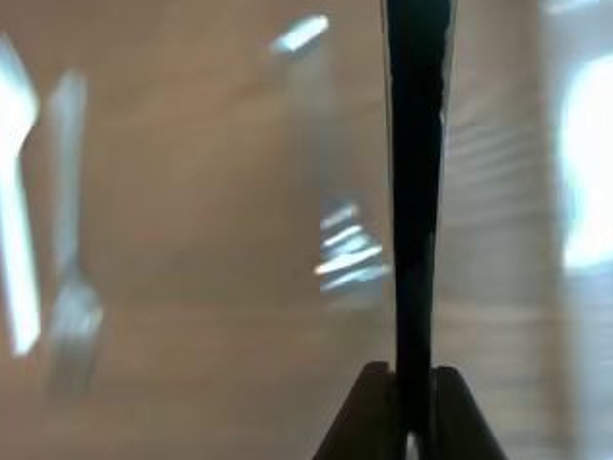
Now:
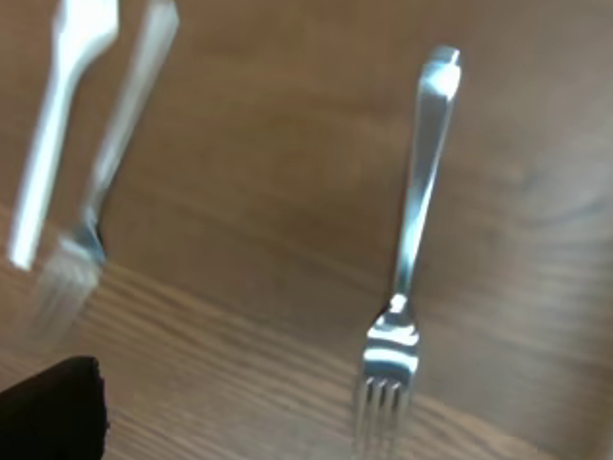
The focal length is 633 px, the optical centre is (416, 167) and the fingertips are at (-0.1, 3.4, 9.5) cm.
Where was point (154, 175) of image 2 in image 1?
[110, 218]
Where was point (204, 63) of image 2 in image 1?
[116, 110]
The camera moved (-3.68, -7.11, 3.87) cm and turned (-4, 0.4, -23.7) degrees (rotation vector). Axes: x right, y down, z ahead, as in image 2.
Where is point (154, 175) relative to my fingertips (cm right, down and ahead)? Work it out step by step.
Same point in image 1: (110, 218)
Lens distortion: small
Without the rotation = (110, 218) rotated by (4, -0.4, 23.7) degrees = (118, 46)
Disparity in y = 46 - 175 = -129 px
Pixels from centre = 46 - 167 = -121 px
Depth = (focal length · move down - pixels from centre · move ahead) / disparity = (633 · (-7.11) - (-121) · 3.87) / (-129) = (-4500.63 - (-468.27)) / (-129) = -4032.36 / (-129) = 31.3 cm
Right of the camera = (x - centre x) · depth / focal length = (154 - 416) · 31.3 / 633 = -13.0 cm
Down from the camera = (y - centre y) · depth / focal length = (175 - 167) · 31.3 / 633 = 0.4 cm
Offset = (right, down, depth) - fingertips = (-13.0, 0.4, 31.3) - (-0.1, 3.4, 9.5) = (-12.9, -3.0, 21.8) cm
Between the fingers? no
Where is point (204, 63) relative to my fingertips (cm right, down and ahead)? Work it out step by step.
Same point in image 1: (116, 110)
Lens distortion: small
Without the rotation = (116, 110) rotated by (4, -0.4, 23.7) degrees = (164, -53)
Disparity in y = -53 - 63 = -116 px
Pixels from centre = -53 - 167 = -220 px
Depth = (focal length · move down - pixels from centre · move ahead) / disparity = (633 · (-7.11) - (-220) · 3.87) / (-116) = (-4500.63 - (-851.4)) / (-116) = -3649.23 / (-116) = 31.5 cm
Right of the camera = (x - centre x) · depth / focal length = (204 - 416) · 31.5 / 633 = -10.5 cm
Down from the camera = (y - centre y) · depth / focal length = (63 - 167) · 31.5 / 633 = -5.2 cm
Offset = (right, down, depth) - fingertips = (-10.5, -5.2, 31.5) - (-0.1, 3.4, 9.5) = (-10.4, -8.6, 22.0) cm
Between the fingers? no
